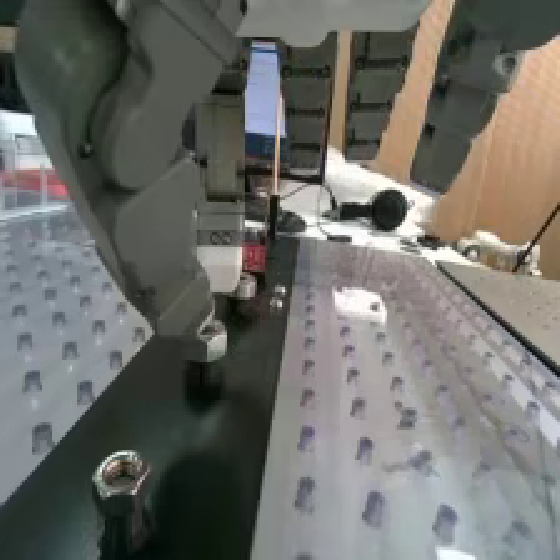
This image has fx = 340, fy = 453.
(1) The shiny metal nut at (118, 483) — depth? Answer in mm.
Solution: 84 mm
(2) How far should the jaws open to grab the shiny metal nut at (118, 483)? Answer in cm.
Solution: 1.2 cm
